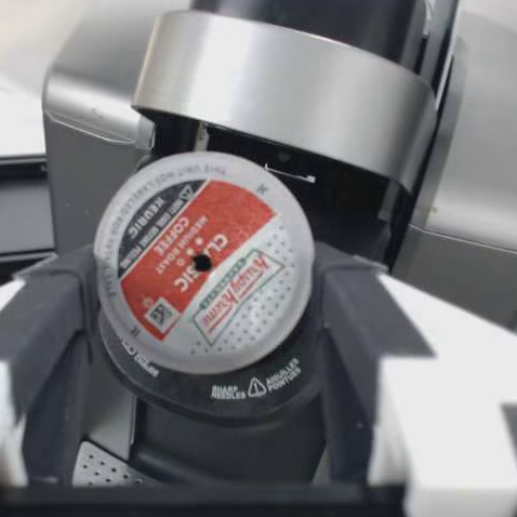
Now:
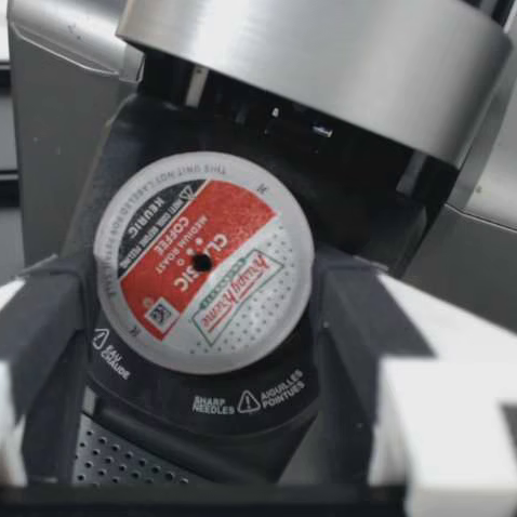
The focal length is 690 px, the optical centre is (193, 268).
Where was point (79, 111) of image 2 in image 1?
[104, 177]
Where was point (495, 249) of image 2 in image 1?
[457, 259]
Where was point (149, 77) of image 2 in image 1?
[160, 142]
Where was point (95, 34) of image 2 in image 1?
[114, 114]
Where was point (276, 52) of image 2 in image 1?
[249, 105]
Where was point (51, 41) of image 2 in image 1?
[78, 122]
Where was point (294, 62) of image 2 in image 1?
[263, 110]
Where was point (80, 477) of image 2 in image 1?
hidden
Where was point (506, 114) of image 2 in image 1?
[452, 148]
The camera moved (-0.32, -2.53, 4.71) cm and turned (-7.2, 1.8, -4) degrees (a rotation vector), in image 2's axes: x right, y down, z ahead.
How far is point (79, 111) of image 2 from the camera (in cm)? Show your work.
Match in image 1: (104, 177)
Lens distortion: small
With the camera's turn undone = (104, 177) rotated by (7.2, -1.8, 4) degrees = (89, 79)
Parallax in y = 79 - 111 = -32 px
Pixels from centre = 79 - 268 = -189 px
Depth = (focal length × move down - pixels from centre × move ahead) / parallax = (690 × (-2.53) - (-189) × 4.71) / (-32) = (-1745.7 - (-890.19)) / (-32) = -855.51 / (-32) = 26.7 cm
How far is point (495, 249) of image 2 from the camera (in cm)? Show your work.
Match in image 1: (457, 259)
Lens distortion: small
With the camera's turn undone = (457, 259) rotated by (7.2, -1.8, 4) degrees = (437, 190)
Parallax in y = 190 - 249 = -59 px
Pixels from centre = 190 - 268 = -78 px
Depth = (focal length × move down - pixels from centre × move ahead) / parallax = (690 × (-2.53) - (-78) × 4.71) / (-59) = (-1745.7 - (-367.38)) / (-59) = -1378.32 / (-59) = 23.4 cm
